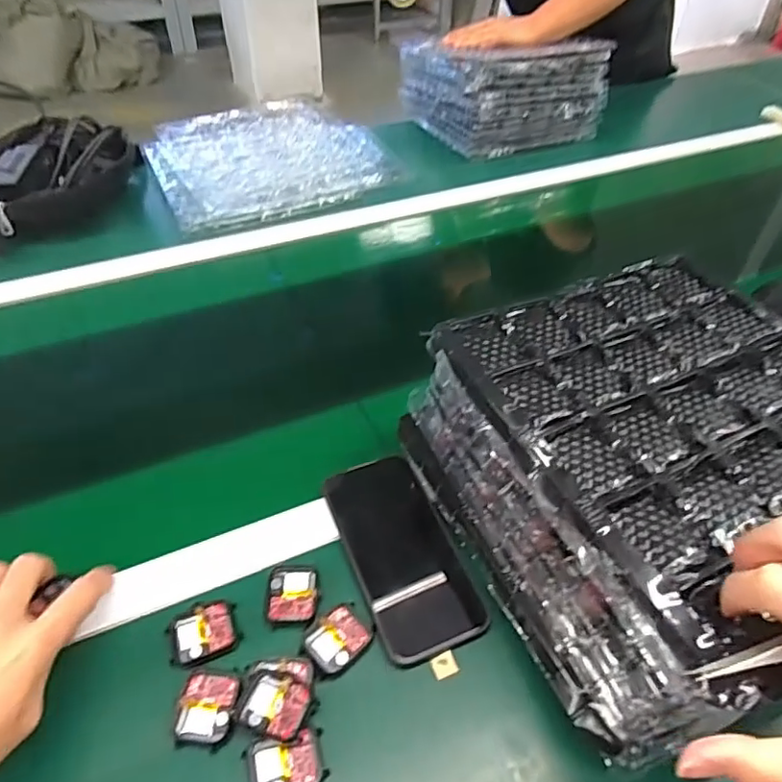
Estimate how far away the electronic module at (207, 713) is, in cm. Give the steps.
Opposite edges: (207, 671), (207, 746)
Real span ≈ 4.8 cm
Span in the image = 746 − 671 = 75 px
Focal length ≈ 580 px
Distance = focal length × real span ÷ span in the image = 580 × 4.8 ÷ 75 = 37.1 cm
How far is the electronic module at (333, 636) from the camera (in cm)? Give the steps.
Opposite edges: (312, 661), (361, 621)
Real span ≈ 4.4 cm
Span in the image = √((361 − 312)² + (661 − 621)²) = 63 px
Distance = focal length × real span ÷ span in the image = 580 × 4.4 ÷ 63 = 40.5 cm
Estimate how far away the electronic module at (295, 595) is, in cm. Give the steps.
Opposite edges: (292, 566), (292, 624)
Real span ≈ 4.3 cm
Span in the image = 624 − 566 = 58 px
Distance = focal length × real span ÷ span in the image = 580 × 4.3 ÷ 58 = 43.0 cm
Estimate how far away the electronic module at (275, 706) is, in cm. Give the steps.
Opposite edges: (244, 695), (307, 715)
Real span ≈ 4.2 cm
Span in the image = √((307 − 244)² + (715 − 695)²) = 66 px
Distance = focal length × real span ÷ span in the image = 580 × 4.2 ÷ 66 = 36.9 cm
